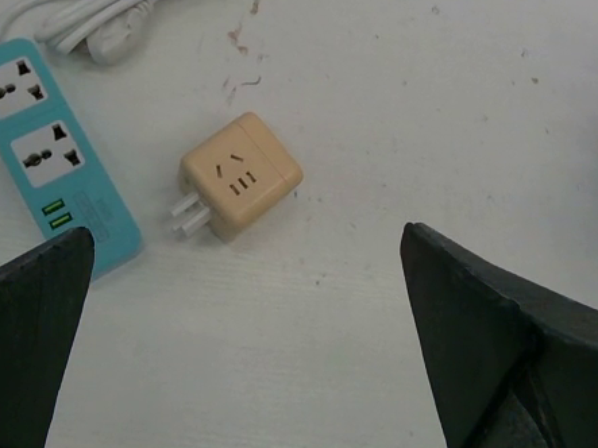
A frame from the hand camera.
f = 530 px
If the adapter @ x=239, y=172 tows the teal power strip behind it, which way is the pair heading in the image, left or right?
Right.
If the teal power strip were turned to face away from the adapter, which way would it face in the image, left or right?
Left.
